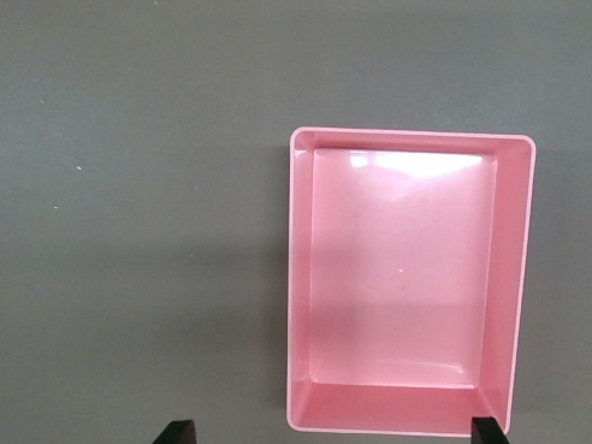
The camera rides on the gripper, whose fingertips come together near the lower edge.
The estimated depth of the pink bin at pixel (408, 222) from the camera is 564 mm.
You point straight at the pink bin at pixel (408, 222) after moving 67 mm right and 55 mm up.
